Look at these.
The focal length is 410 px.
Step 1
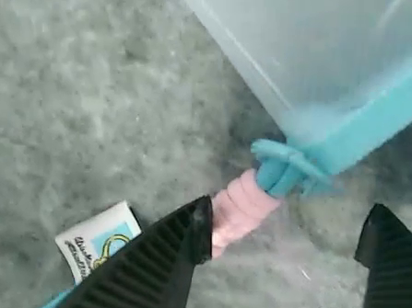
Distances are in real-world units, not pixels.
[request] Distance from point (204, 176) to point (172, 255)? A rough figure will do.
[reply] 4 cm.
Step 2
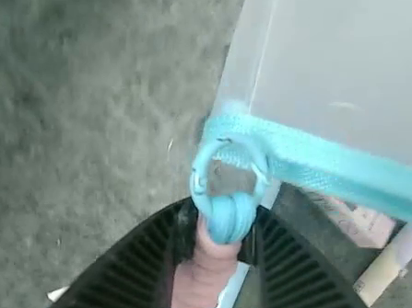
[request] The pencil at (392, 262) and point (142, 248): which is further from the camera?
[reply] The pencil at (392, 262).
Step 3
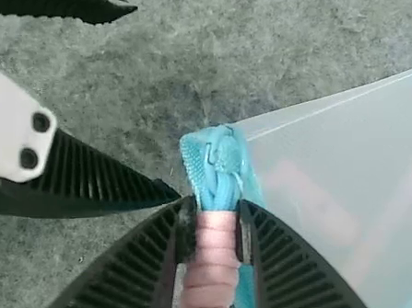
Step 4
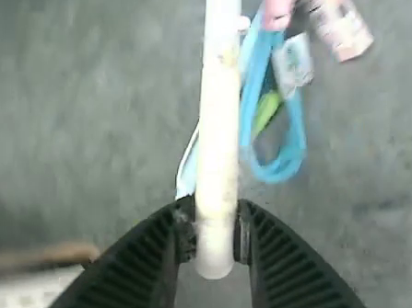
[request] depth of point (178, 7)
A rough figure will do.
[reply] 23 cm.
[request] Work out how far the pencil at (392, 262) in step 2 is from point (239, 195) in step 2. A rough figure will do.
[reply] 12 cm.
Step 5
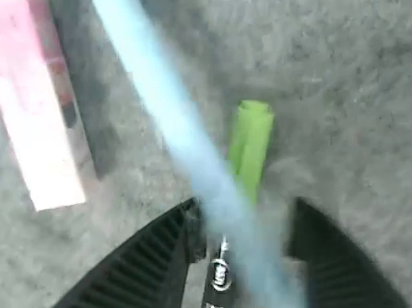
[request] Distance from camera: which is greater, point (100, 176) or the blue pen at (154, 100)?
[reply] Point (100, 176).
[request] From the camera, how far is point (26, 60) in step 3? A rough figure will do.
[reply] 24 cm.
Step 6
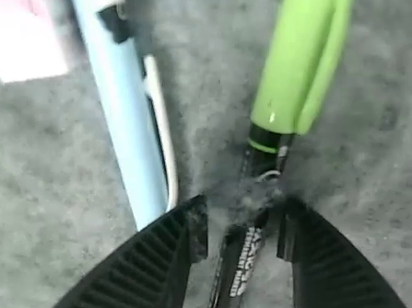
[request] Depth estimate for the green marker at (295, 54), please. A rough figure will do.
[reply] 10 cm.
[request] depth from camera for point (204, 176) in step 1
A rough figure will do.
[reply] 14 cm.
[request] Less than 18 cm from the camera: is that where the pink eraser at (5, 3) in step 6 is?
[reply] Yes.
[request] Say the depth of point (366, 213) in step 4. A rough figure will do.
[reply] 26 cm.
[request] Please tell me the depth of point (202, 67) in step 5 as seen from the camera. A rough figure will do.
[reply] 13 cm.
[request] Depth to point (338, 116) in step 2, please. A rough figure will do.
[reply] 20 cm.
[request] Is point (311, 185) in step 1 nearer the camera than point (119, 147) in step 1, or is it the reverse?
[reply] Point (311, 185) in step 1.
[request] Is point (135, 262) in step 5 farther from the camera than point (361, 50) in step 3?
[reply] No.
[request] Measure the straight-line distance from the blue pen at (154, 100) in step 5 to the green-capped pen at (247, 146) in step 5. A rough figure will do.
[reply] 3 cm.
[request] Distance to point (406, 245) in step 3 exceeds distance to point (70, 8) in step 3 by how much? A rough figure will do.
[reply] 9 cm.
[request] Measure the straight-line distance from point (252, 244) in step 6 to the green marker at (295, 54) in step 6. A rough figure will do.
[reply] 6 cm.
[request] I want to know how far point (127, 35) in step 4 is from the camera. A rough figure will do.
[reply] 22 cm.
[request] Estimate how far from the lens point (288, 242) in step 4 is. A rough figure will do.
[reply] 11 cm.
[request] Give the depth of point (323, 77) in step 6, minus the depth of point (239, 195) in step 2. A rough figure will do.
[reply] -3 cm.
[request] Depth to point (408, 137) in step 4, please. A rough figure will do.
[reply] 26 cm.
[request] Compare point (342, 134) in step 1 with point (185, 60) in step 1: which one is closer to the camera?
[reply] Point (342, 134) in step 1.
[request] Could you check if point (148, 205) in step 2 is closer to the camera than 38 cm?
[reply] Yes.
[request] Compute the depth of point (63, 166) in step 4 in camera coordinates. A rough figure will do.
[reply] 23 cm.
